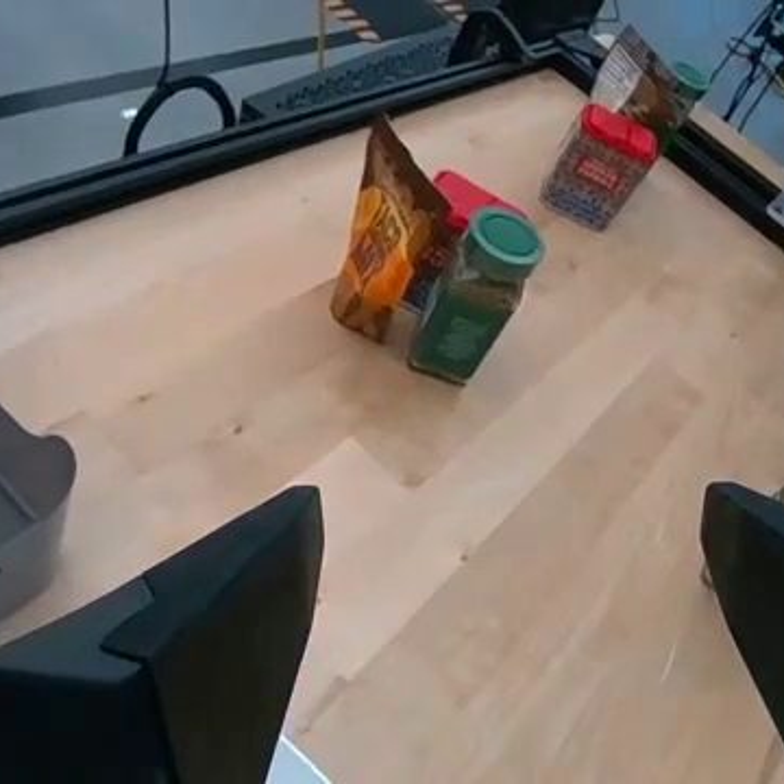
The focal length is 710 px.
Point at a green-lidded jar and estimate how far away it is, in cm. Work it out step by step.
Location: (473, 301)
Edges: (435, 373), (519, 214)
Span in pixels = sqrt((519 - 435)^2 + (373 - 214)^2) = 180 px
Real span: about 10.9 cm
Depth = focal length * real span / span in pixels = 710 * 10.9 / 180 = 43.0 cm
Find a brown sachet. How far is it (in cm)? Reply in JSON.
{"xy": [401, 205], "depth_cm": 37.8}
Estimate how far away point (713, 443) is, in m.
0.507
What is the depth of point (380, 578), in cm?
35.3
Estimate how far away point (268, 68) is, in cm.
217.4
